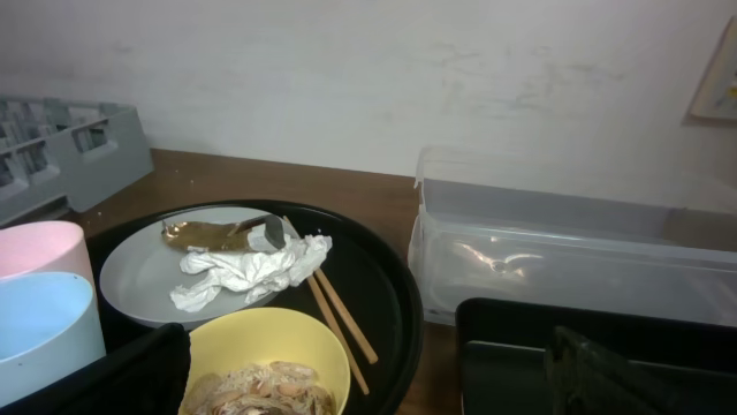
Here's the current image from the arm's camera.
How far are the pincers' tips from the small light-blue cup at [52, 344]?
about 0.200 metres
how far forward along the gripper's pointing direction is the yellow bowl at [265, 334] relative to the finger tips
about 0.137 metres
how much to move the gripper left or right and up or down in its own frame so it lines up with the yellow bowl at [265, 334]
0.074 metres to the left; 0.127 metres down
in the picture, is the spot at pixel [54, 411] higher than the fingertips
no
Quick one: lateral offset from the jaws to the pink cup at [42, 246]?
0.251 metres to the left
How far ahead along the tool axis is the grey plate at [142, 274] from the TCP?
about 0.235 metres
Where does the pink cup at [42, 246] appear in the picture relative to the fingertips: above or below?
above
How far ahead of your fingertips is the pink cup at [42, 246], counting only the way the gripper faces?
about 0.174 metres
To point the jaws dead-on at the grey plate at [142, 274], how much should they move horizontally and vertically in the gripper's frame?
0.223 metres to the left; 0.143 metres down
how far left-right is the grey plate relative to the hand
0.223 metres to the left
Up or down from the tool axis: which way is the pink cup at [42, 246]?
down
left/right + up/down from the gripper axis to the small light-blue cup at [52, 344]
0.168 metres to the left; 0.078 metres down
